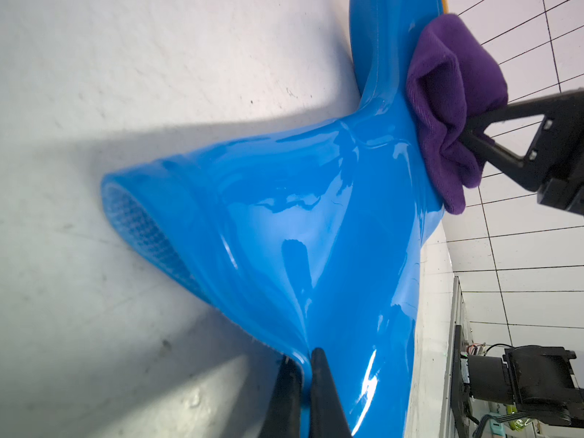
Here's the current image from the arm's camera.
Is the spot at [108, 277] out past 10 cm from the camera? no
Need depth of the spot at [561, 70] from the camera. Give it in cm. Digits only. 49.0
Any idea how far the spot at [437, 192] is from the spot at [561, 70]? Give it in cm. Digits only. 55.5
Is the spot at [558, 401] or is the spot at [444, 53] the farther one from the camera? spot at [558, 401]
